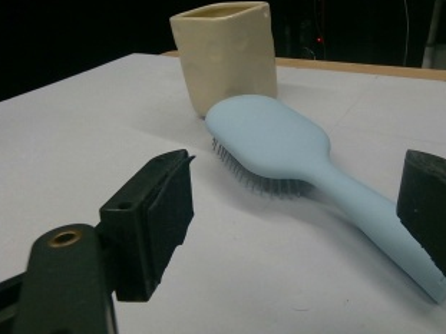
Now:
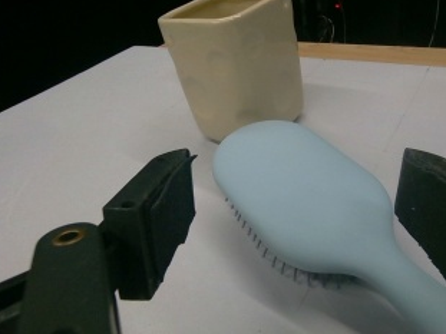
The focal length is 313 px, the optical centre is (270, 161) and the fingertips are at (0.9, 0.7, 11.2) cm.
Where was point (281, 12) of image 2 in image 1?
[262, 19]
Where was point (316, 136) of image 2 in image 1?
[284, 106]
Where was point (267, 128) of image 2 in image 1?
[248, 99]
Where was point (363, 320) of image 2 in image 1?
[311, 216]
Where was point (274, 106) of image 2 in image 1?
[254, 88]
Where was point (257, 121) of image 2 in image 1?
[240, 94]
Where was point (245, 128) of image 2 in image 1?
[231, 98]
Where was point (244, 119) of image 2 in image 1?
[230, 94]
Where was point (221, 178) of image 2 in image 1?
[212, 126]
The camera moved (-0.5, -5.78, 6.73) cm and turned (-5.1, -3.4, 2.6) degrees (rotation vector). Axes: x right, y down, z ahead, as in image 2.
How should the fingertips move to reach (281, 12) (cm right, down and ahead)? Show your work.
Same point in image 1: (262, 19)
Lens distortion: small
Without the rotation = (262, 19) rotated by (5.1, 3.4, -2.6) degrees = (273, -16)
Shift in y = -16 - 12 = -28 px
Pixels from centre = -16 - 161 = -177 px
Depth = (focal length * move down - pixels from centre * move ahead) / shift = (313 * (-5.78) - (-177) * 6.73) / (-28) = (-1809.14 - (-1191.21)) / (-28) = -617.93 / (-28) = 22.1 cm
Right of the camera = (x - centre x) * depth / focal length = (281 - 270) * 22.1 / 313 = 0.8 cm
Down from the camera = (y - centre y) * depth / focal length = (12 - 161) * 22.1 / 313 = -10.5 cm
Offset = (right, down, depth) - fingertips = (0.8, -10.5, 22.1) - (0.9, 0.7, 11.2) = (-0.1, -11.2, 10.9) cm
Between the fingers? no
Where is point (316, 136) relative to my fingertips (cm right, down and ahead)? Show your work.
Same point in image 1: (284, 106)
Lens distortion: small
Without the rotation = (284, 106) rotated by (5.1, 3.4, -2.6) degrees = (300, 75)
Shift in y = 75 - 136 = -61 px
Pixels from centre = 75 - 161 = -86 px
Depth = (focal length * move down - pixels from centre * move ahead) / shift = (313 * (-5.78) - (-86) * 6.73) / (-61) = (-1809.14 - (-578.78)) / (-61) = -1230.36 / (-61) = 20.2 cm
Right of the camera = (x - centre x) * depth / focal length = (316 - 270) * 20.2 / 313 = 3.0 cm
Down from the camera = (y - centre y) * depth / focal length = (136 - 161) * 20.2 / 313 = -1.6 cm
Offset = (right, down, depth) - fingertips = (3.0, -1.6, 20.2) - (0.9, 0.7, 11.2) = (2.1, -2.3, 9.0) cm
Between the fingers? no
